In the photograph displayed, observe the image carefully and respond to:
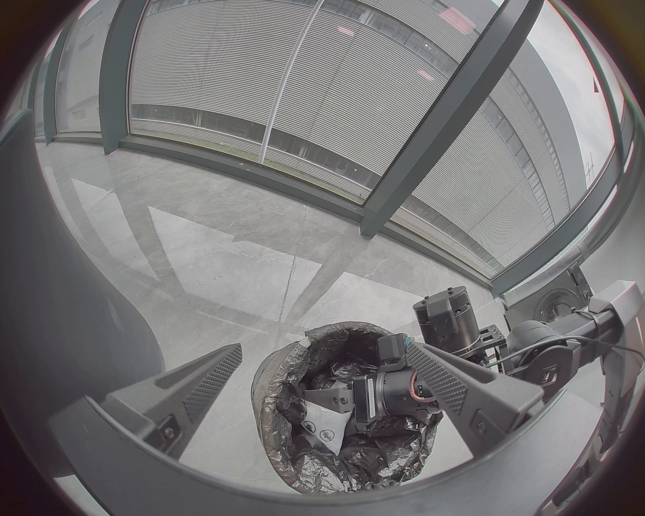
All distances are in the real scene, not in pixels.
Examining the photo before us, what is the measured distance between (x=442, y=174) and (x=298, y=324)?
856mm

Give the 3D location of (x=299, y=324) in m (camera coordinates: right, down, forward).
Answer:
(-0.061, 0.173, 0.439)

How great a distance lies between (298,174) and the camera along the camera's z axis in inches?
29.51

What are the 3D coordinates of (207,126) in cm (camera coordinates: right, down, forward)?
(-51.2, -58.4, 56.6)

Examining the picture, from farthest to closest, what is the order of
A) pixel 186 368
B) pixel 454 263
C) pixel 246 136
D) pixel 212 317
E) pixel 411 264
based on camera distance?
pixel 454 263
pixel 411 264
pixel 246 136
pixel 212 317
pixel 186 368

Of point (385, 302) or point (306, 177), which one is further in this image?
point (306, 177)

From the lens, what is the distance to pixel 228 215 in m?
0.55

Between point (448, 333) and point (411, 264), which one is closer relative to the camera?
point (448, 333)

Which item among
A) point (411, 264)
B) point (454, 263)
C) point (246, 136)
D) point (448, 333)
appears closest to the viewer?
point (448, 333)

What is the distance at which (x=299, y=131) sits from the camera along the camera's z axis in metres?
0.60

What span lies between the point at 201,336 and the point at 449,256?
1341 mm

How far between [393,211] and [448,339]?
64.2cm

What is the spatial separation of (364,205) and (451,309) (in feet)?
2.55

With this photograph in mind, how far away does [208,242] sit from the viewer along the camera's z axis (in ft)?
1.51

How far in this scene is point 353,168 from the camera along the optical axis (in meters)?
0.71

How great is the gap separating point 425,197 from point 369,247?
39.3 cm

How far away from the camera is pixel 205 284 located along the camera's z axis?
392mm

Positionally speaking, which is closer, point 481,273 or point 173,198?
point 173,198

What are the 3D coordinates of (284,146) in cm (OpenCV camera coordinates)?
(-16.1, -47.4, 65.0)

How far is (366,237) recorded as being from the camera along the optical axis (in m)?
0.80

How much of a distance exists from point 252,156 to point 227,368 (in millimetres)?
842

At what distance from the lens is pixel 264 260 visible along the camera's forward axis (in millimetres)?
509

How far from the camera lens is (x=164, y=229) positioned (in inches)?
16.25
